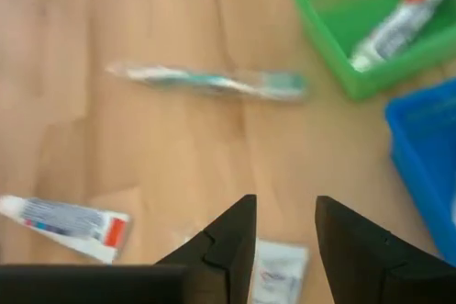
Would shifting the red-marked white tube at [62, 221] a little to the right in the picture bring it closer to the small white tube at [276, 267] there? Yes.
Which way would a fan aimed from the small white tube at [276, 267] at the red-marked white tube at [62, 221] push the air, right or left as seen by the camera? Left.
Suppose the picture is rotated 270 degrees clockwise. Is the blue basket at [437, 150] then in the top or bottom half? Top.
